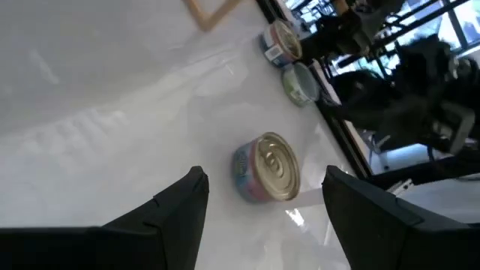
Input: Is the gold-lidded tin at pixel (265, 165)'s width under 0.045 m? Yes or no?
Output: no
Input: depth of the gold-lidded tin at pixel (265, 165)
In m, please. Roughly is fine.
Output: roughly 0.28 m
